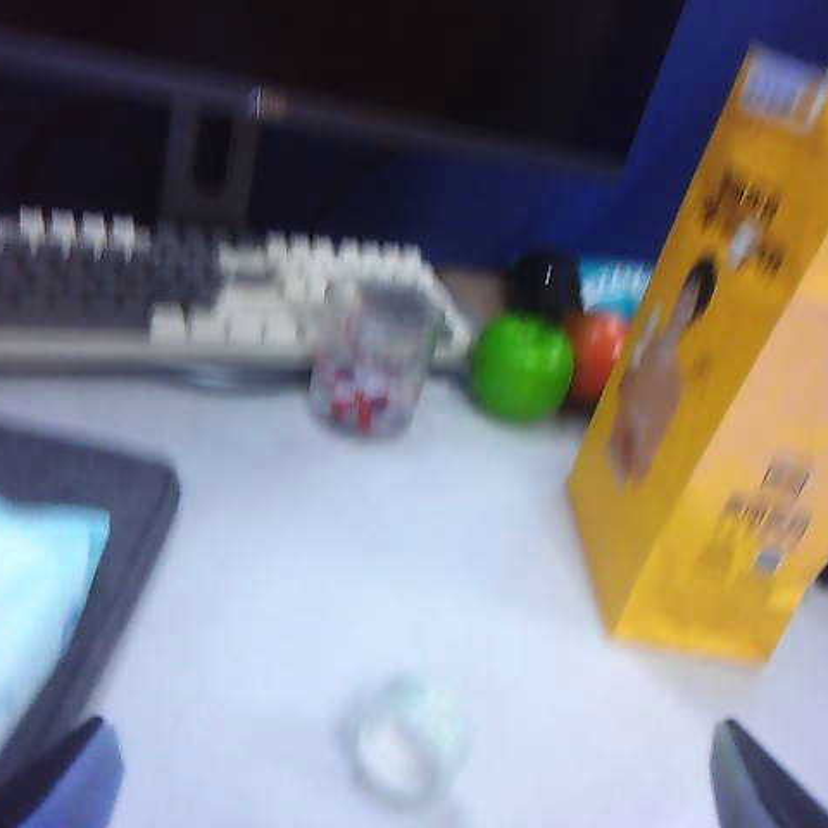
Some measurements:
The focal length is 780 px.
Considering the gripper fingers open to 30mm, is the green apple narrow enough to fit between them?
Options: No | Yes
No
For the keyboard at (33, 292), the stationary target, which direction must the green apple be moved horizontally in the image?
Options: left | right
left
